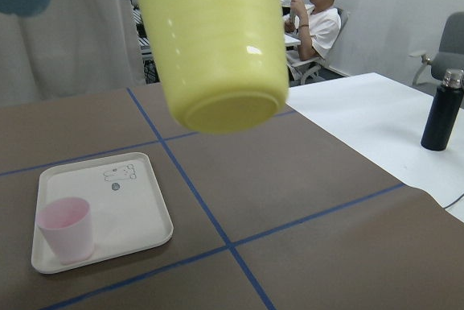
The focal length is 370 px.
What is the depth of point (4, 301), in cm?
52.1
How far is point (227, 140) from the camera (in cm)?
92.3
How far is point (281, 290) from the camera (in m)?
0.540
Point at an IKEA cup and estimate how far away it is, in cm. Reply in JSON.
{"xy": [63, 221], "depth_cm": 58.7}
